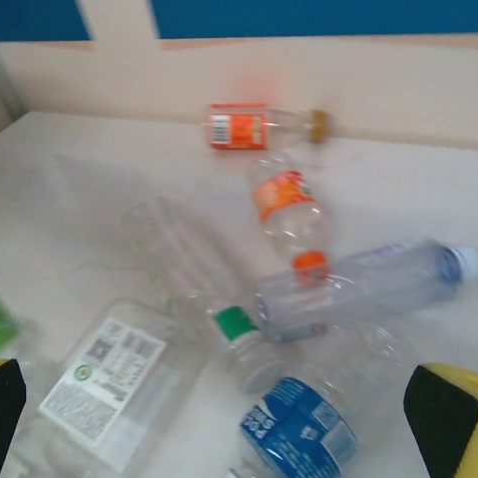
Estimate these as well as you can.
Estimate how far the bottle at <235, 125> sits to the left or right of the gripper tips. Right: 29 mm
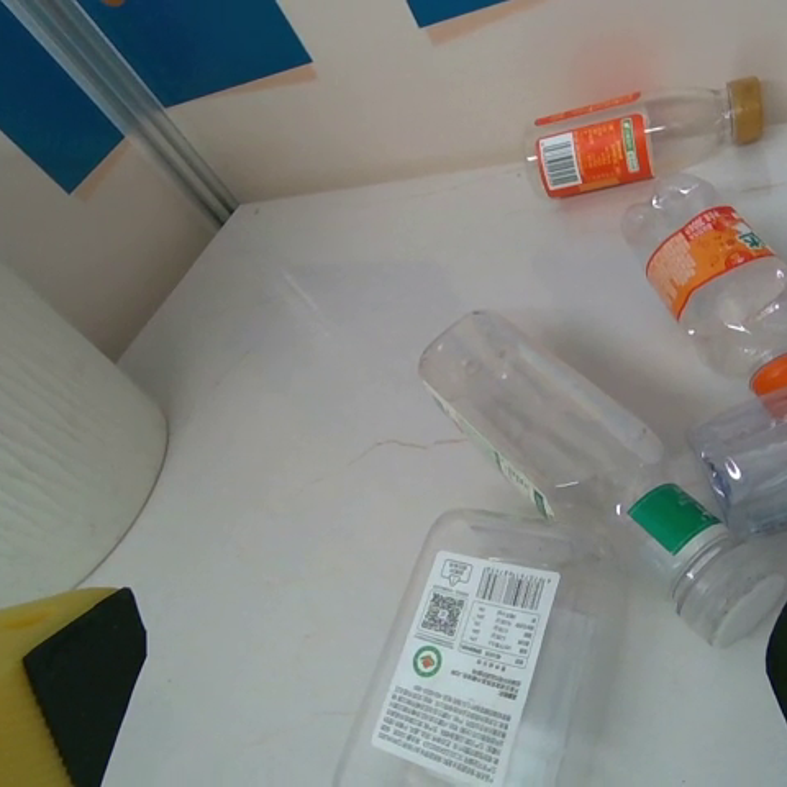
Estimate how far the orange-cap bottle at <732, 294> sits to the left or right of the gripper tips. Right: 138 mm
